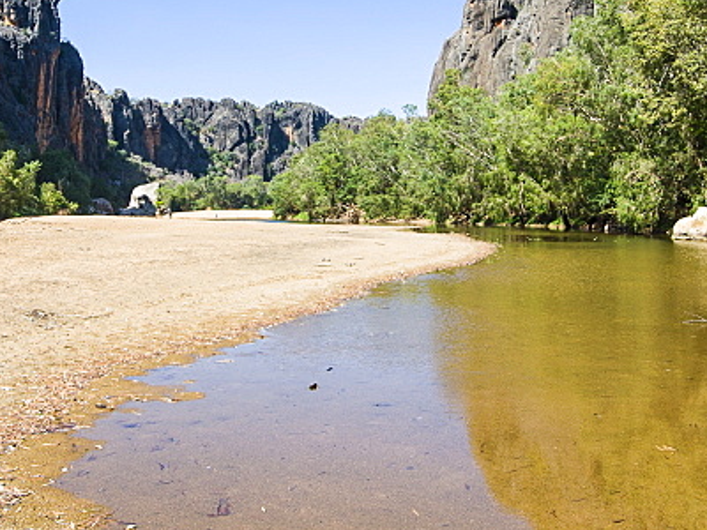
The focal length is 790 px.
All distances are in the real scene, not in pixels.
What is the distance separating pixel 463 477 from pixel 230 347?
6.04 meters

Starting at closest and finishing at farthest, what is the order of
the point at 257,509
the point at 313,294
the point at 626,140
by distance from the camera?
the point at 257,509 < the point at 313,294 < the point at 626,140

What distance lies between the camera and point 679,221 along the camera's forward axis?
129 feet

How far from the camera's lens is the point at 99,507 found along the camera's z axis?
5.50 metres

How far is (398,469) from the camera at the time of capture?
6487 millimetres

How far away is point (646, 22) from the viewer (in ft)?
127

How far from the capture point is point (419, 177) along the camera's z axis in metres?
67.6

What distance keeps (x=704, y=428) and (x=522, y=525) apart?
300 centimetres

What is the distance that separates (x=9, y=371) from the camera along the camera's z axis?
9.27 metres

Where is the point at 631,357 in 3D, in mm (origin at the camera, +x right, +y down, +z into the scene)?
(3539, 1117, 10669)

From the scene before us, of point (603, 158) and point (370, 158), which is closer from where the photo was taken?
point (603, 158)

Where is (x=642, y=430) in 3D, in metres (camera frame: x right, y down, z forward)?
(2.54, 1.41, 7.46)

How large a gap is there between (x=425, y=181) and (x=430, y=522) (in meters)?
60.2

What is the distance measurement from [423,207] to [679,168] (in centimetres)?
2910

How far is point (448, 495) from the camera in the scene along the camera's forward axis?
592cm

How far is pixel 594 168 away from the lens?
46.6 metres

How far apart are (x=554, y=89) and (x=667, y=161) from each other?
9.79m

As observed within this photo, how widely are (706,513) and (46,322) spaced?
396 inches

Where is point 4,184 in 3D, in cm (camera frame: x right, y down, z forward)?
(-2973, -700, 6523)

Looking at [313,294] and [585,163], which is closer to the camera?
[313,294]

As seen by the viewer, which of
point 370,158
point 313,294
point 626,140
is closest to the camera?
point 313,294

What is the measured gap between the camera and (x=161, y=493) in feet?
19.1

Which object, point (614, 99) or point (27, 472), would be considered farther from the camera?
point (614, 99)
